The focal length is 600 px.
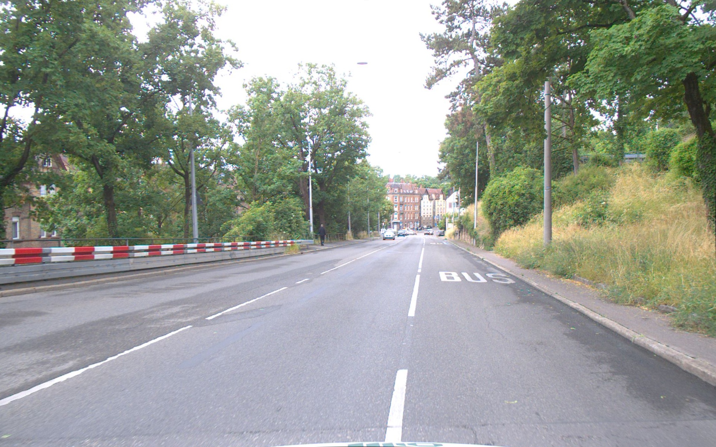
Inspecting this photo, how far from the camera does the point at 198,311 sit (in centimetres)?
1042

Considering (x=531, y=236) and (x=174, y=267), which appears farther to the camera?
(x=531, y=236)

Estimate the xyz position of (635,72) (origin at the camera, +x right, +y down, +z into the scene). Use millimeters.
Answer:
(6331, -3282, 14027)

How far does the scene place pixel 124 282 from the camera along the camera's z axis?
51.2 ft

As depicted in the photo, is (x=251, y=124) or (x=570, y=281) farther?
(x=251, y=124)

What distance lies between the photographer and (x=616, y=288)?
1281 centimetres

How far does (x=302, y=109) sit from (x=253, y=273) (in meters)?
38.5

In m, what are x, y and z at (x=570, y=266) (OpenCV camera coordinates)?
(6.14, 1.31, 17.85)

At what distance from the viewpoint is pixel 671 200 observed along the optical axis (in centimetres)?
3070

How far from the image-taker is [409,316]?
1041 cm

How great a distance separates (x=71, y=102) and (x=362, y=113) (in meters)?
48.9

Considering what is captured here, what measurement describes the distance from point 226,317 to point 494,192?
3283 cm

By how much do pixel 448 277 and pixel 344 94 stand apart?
121 feet

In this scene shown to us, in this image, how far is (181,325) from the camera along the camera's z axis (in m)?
9.04

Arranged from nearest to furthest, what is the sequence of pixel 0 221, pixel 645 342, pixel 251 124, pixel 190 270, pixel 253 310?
pixel 645 342 < pixel 253 310 < pixel 0 221 < pixel 190 270 < pixel 251 124

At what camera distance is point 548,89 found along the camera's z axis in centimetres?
2482

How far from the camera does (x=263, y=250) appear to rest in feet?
105

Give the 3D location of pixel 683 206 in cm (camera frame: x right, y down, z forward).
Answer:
(1504, -58, 2834)

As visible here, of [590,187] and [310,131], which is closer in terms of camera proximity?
[590,187]

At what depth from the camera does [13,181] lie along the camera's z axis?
1789 centimetres

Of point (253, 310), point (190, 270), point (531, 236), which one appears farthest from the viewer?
point (531, 236)

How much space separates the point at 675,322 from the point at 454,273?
38.7ft

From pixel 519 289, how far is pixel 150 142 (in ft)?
61.3
